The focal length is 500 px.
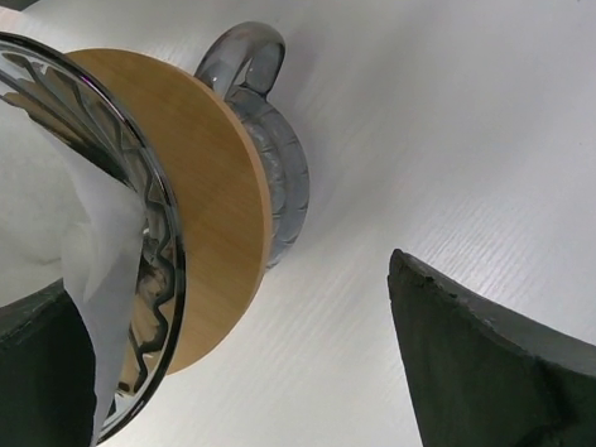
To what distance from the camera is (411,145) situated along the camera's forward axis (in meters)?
0.253

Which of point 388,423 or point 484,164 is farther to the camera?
point 388,423

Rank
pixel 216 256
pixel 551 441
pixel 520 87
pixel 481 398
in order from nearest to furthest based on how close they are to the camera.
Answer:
1. pixel 551 441
2. pixel 481 398
3. pixel 216 256
4. pixel 520 87

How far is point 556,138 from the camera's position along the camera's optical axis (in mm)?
241

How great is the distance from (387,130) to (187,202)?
12.8 cm

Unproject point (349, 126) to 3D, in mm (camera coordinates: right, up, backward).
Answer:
(26, 50, -256)

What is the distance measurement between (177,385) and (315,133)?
6.64 inches

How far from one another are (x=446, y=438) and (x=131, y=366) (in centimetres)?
7.3

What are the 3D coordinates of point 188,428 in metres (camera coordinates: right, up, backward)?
(-0.066, -0.123, -0.298)

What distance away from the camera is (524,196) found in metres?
0.248

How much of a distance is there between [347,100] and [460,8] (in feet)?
0.227

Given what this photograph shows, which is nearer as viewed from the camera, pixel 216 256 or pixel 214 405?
pixel 216 256

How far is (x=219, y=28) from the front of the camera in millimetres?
259

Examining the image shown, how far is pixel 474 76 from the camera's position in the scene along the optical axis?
243mm

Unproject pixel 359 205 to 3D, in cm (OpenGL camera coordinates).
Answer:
(3.2, 1.0, -26.1)

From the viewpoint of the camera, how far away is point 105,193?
11.2 centimetres

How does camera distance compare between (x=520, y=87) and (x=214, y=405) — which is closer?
(x=520, y=87)

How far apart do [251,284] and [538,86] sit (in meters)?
0.173

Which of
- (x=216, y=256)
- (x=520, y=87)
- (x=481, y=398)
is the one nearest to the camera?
(x=481, y=398)

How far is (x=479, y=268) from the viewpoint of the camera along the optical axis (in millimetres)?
257

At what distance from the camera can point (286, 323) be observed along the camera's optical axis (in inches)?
10.95

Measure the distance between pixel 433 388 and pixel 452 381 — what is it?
1.2 centimetres

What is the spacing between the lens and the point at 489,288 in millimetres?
257
